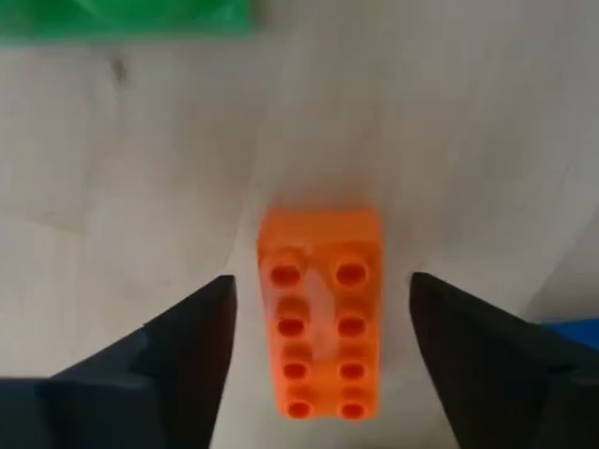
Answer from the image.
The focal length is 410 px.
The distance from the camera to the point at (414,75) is 98mm.
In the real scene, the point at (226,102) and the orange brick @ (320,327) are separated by 64mm, point to point.
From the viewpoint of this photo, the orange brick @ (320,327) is 109mm away.
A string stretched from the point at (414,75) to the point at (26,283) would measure 137mm.
